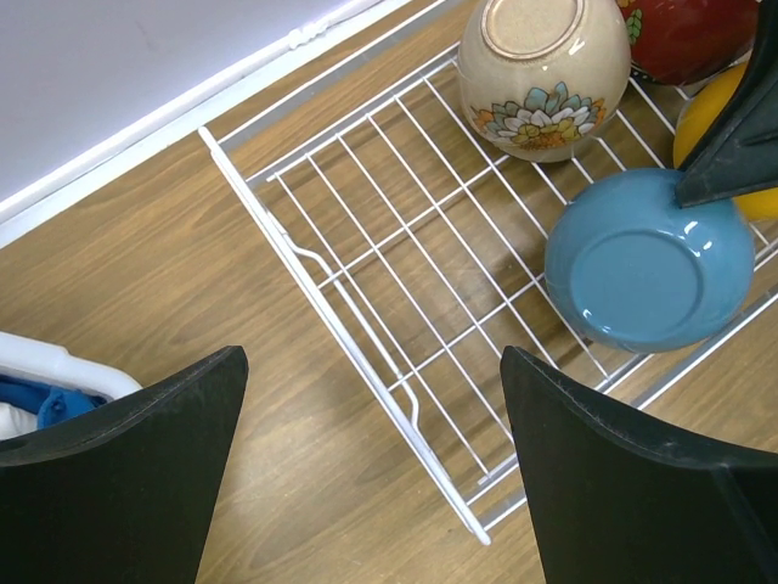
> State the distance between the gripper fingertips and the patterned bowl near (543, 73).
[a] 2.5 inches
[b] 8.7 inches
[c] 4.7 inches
b
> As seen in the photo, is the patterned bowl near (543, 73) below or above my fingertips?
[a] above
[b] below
a
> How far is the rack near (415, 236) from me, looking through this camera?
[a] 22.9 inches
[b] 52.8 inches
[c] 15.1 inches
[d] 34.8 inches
c
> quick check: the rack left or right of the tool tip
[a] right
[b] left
a
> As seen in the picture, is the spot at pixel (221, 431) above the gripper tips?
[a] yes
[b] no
b
